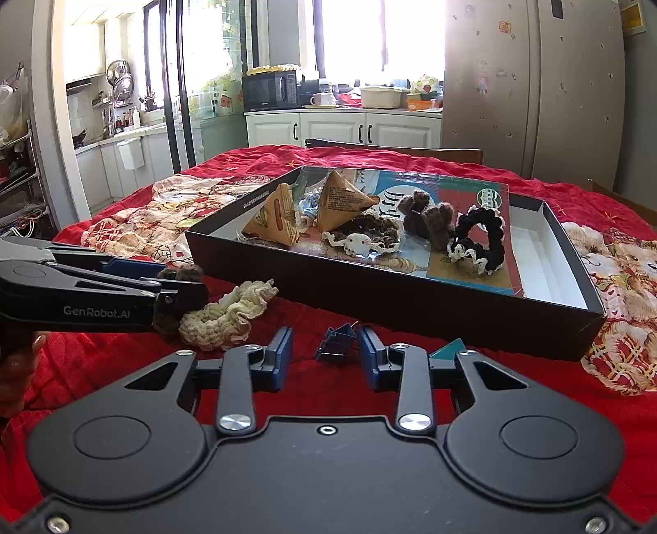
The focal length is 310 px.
How far is the spot at [508, 148] from where the picture was taken?
(A) 0.49 meters (B) 0.74 meters (C) 1.11 meters (D) 0.33 meters

C

i need the depth for the spot at [119, 111]
(A) 3.97 meters (B) 2.79 meters (C) 1.38 meters (D) 1.96 meters

B

What's the spatial distance between the spot at [321, 155] and the spot at [357, 107]?
(A) 1.36 meters (B) 2.49 meters (C) 0.74 meters

A

What's the depth of the spot at [540, 301] in this frame?
(A) 0.10 meters (B) 0.14 meters

B

The spot at [540, 301] to the spot at [418, 93], how far?
(A) 0.96 meters (B) 3.53 meters (C) 1.85 meters

C

Is it the spot at [418, 93] or the spot at [321, 155] that's closer to the camera?
(A) the spot at [418, 93] (B) the spot at [321, 155]

B

